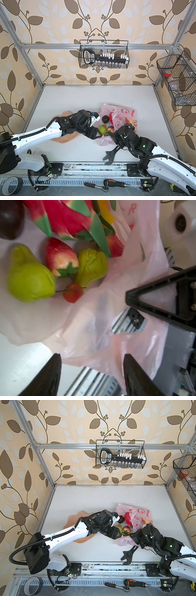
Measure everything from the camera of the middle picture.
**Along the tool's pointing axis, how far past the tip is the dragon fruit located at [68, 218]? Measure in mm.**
125 mm

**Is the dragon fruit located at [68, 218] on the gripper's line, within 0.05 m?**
no

